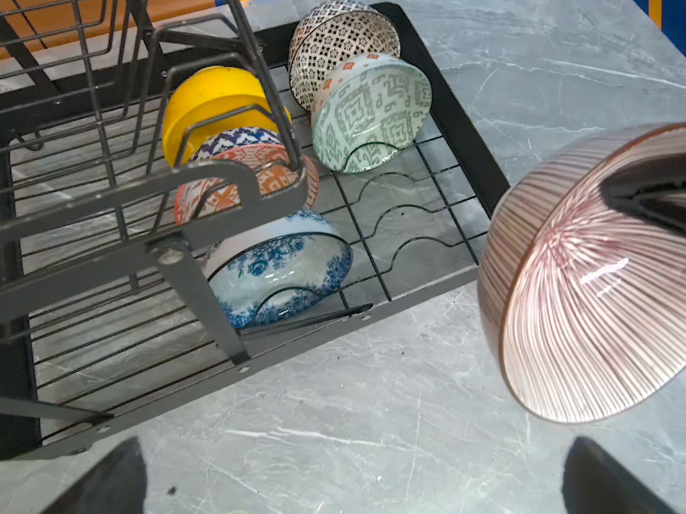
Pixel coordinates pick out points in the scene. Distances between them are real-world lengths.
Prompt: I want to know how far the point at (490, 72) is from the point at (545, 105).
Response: Straight line: 0.075 metres.

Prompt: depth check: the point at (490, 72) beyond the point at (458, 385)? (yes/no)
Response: yes

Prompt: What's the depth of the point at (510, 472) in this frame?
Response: Looks like 0.360 metres.

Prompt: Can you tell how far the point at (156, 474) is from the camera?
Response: That's 0.347 metres.

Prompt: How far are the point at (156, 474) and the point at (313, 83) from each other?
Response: It comes to 0.321 metres.

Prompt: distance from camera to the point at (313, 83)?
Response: About 0.375 metres.

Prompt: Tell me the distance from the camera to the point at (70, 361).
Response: Maybe 0.367 metres.

